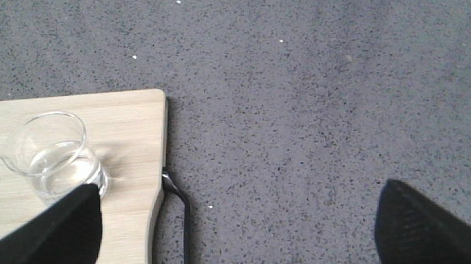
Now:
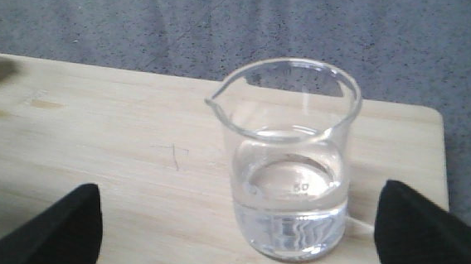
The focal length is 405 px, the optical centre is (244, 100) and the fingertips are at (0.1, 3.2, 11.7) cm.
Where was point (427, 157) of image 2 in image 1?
[153, 126]
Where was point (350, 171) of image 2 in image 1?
[110, 150]
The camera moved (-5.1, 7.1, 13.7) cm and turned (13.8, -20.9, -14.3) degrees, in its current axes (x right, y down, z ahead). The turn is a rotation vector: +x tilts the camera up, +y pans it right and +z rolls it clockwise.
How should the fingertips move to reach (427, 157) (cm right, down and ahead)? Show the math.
Same point in image 1: (153, 126)
Lens distortion: small
Without the rotation = (153, 126) rotated by (-13.8, 20.9, 14.3) degrees = (285, 221)
Shift in x = 285 - 427 = -142 px
Pixels from centre = 285 - 244 = 41 px
Depth = (focal length · move right - pixels from centre · move ahead) / shift = (405 · (-5.1) - 41 · 13.7) / (-142) = (-2065.5 - 561.7) / (-142) = -2627.2 / (-142) = 18.5 cm
Right of the camera = (x - centre x) · depth / focal length = (427 - 244) · 18.5 / 405 = 8.4 cm
Down from the camera = (y - centre y) · depth / focal length = (157 - 100) · 18.5 / 405 = 2.6 cm
Offset = (right, down, depth) - fingertips = (8.4, 2.6, 18.5) - (0.1, 3.2, 11.7) = (8.3, -0.6, 6.8) cm
Between the fingers? no
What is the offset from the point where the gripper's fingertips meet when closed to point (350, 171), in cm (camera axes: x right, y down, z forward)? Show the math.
Same point in image 1: (110, 150)
Lens distortion: small
Without the rotation = (110, 150) rotated by (-13.8, 20.9, 14.3) degrees = (238, 231)
Shift in x = 238 - 350 = -112 px
Pixels from centre = 238 - 244 = -6 px
Depth = (focal length · move right - pixels from centre · move ahead) / shift = (405 · (-5.1) - (-6) · 13.7) / (-112) = (-2065.5 - (-82.2)) / (-112) = -1983.3 / (-112) = 17.7 cm
Right of the camera = (x - centre x) · depth / focal length = (350 - 244) · 17.7 / 405 = 4.6 cm
Down from the camera = (y - centre y) · depth / focal length = (171 - 100) · 17.7 / 405 = 3.1 cm
Offset = (right, down, depth) - fingertips = (4.6, 3.1, 17.7) - (0.1, 3.2, 11.7) = (4.5, -0.1, 6.0) cm
Between the fingers? no
